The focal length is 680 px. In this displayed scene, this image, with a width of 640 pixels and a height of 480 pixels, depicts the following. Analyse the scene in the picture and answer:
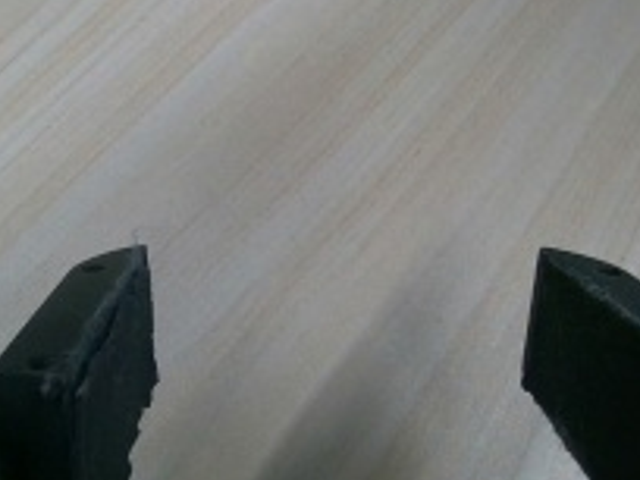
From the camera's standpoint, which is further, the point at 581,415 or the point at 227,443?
the point at 227,443

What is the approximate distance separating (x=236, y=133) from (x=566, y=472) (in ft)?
0.319

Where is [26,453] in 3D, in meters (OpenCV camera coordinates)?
(-0.030, 0.021, 0.066)

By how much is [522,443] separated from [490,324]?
24 millimetres

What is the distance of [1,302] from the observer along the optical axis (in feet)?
0.424

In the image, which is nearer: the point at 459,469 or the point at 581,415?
the point at 581,415

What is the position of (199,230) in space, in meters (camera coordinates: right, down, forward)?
(-0.025, -0.002, 0.142)

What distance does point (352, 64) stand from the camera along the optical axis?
6.52 inches

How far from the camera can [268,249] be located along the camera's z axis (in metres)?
0.142

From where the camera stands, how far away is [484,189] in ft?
0.512

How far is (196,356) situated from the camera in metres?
0.131

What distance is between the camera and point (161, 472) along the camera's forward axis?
0.121 metres

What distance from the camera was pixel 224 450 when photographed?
0.408ft

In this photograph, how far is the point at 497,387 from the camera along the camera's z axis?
137mm

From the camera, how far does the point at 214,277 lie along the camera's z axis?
0.138 meters

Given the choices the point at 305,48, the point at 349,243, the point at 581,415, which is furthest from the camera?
the point at 305,48

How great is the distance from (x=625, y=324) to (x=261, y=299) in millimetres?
74

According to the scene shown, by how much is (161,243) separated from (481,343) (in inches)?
2.71

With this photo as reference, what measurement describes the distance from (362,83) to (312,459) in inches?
3.44

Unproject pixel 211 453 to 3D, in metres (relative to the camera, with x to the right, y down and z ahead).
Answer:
(-0.020, 0.039, 0.124)

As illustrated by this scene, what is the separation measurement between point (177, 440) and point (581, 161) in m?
0.111

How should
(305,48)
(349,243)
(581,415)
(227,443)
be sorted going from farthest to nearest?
(305,48) > (349,243) > (227,443) > (581,415)

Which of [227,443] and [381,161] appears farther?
[381,161]
